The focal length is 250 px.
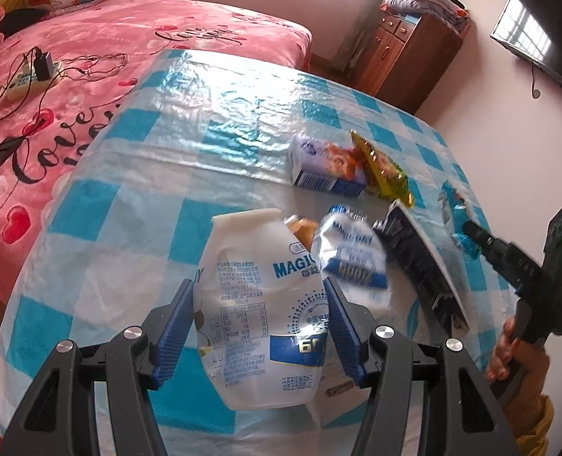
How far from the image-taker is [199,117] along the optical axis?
0.804 feet

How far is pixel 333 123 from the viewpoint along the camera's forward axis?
12.72 inches

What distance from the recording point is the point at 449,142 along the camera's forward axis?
1.01 meters

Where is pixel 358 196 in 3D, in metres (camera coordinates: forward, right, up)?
(0.255, 0.082, 0.033)

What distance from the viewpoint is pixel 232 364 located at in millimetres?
86

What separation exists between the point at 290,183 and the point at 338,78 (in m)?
2.25

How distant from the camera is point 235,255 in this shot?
0.347 feet

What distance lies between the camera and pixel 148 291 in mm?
142

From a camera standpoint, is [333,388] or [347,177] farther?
[347,177]

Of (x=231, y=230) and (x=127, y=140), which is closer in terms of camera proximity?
(x=231, y=230)

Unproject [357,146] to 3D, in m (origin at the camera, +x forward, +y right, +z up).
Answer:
(0.247, 0.082, 0.085)

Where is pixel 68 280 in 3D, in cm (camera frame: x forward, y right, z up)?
(12.2, -14.3, -3.8)

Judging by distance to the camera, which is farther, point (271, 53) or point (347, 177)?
point (271, 53)

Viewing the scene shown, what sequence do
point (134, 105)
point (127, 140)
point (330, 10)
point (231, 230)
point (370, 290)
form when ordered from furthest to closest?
point (330, 10) > point (134, 105) > point (127, 140) > point (370, 290) > point (231, 230)

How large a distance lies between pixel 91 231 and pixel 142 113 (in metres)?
0.15

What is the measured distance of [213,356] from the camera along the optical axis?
0.09 m

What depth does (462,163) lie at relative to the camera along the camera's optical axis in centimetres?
90.2

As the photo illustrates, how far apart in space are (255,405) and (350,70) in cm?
254.1

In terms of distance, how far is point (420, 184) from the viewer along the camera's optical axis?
1.054ft

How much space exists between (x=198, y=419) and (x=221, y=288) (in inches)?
3.64

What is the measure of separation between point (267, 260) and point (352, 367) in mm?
55

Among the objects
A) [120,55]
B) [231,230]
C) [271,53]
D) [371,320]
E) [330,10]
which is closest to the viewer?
[371,320]

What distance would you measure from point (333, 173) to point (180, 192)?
0.14m
